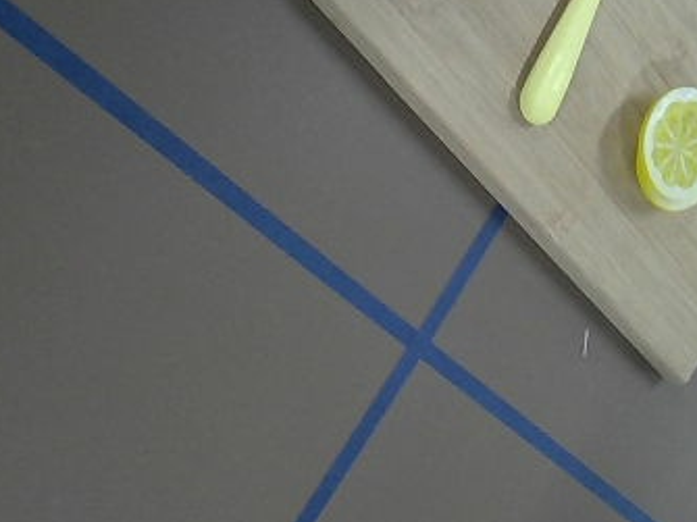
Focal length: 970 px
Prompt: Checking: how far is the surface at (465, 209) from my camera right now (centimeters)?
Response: I'd estimate 48.5 cm.

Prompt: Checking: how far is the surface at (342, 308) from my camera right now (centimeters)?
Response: I'd estimate 45.8 cm.

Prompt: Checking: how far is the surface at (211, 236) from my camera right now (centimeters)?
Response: I'd estimate 42.2 cm.

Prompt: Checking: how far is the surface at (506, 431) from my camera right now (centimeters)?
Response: I'd estimate 51.8 cm.

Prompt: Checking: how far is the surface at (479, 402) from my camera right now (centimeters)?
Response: I'd estimate 50.6 cm.

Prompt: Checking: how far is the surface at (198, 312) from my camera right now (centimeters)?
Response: I'd estimate 42.4 cm.

